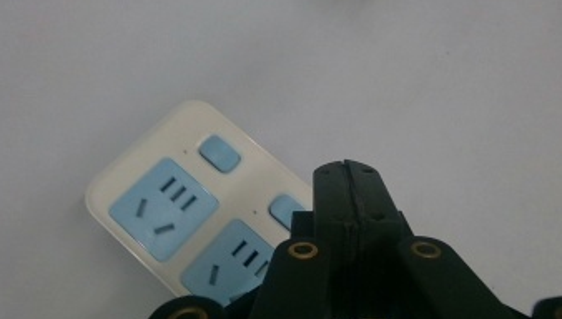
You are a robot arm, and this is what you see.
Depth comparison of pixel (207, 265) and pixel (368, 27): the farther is pixel (368, 27).
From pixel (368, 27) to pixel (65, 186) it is 197 mm.
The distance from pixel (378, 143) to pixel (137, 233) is 131 mm.
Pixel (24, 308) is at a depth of 171 mm.
